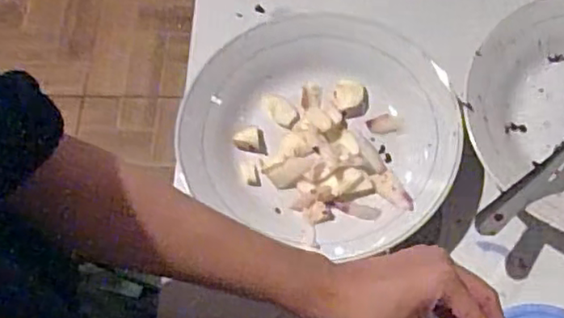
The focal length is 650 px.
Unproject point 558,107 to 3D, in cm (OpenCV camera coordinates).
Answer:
(22.9, -4.3, 51.4)

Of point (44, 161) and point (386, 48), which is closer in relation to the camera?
point (44, 161)

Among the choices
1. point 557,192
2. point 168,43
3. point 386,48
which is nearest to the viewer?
point 557,192

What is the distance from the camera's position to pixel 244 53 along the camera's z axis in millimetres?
539

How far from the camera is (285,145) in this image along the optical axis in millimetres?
534

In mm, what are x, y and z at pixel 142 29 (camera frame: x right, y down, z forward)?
(-297, -279, 1481)

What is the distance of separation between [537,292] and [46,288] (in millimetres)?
346

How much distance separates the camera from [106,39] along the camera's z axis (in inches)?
59.64

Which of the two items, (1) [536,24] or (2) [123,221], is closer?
(2) [123,221]

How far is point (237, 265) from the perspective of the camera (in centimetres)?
39.0

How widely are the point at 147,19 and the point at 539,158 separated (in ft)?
3.728

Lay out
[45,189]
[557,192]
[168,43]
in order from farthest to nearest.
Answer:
[168,43] → [557,192] → [45,189]

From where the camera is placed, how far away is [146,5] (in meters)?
1.478

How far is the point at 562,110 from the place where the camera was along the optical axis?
51.3 cm

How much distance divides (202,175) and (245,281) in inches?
5.38

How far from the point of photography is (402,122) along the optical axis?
1.726 feet

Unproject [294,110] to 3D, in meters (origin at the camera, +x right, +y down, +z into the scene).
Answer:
(0.012, -0.040, 0.542)

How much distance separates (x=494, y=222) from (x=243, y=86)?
22.9 centimetres

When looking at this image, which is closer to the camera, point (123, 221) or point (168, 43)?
point (123, 221)

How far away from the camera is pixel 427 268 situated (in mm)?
393

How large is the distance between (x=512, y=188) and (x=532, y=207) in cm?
2.2

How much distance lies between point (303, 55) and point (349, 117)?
6.5cm

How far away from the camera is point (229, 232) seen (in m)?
0.395
